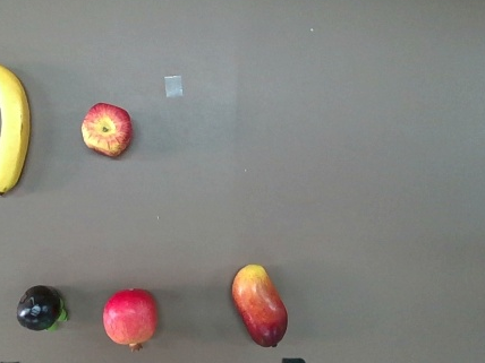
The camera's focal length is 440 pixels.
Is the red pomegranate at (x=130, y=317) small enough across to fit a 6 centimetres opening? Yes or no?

No.

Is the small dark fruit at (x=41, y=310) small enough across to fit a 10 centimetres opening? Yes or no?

Yes.

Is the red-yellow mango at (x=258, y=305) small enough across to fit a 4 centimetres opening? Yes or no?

No.

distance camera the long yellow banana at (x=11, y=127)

60.3 centimetres.

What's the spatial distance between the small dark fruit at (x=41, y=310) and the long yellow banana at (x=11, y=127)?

25.7 centimetres.

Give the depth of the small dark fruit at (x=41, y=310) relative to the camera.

60.6 centimetres.

